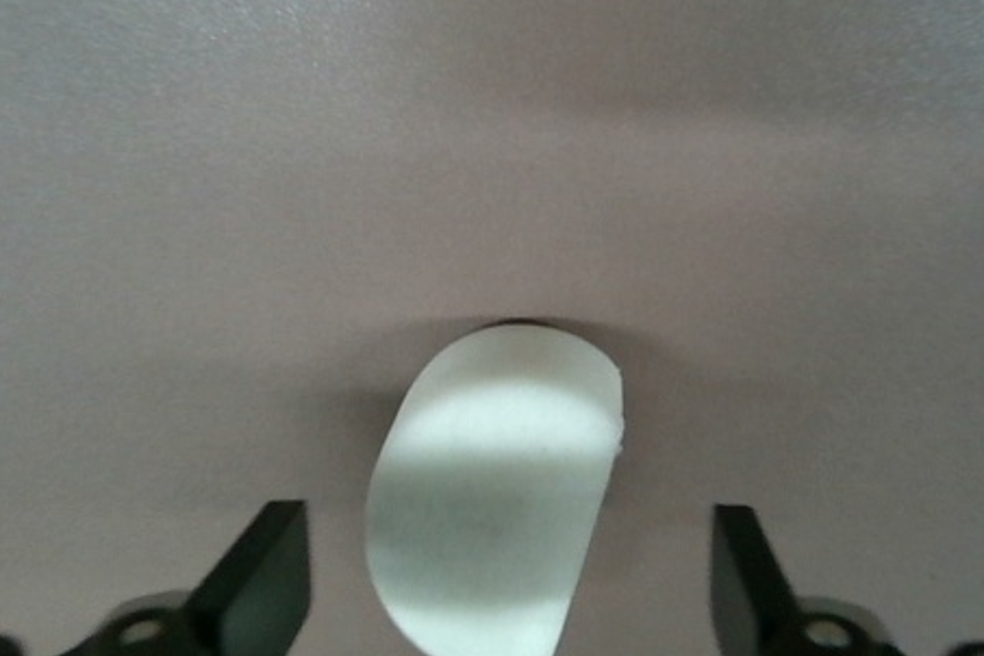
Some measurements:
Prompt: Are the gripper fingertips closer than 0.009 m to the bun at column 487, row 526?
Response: No.

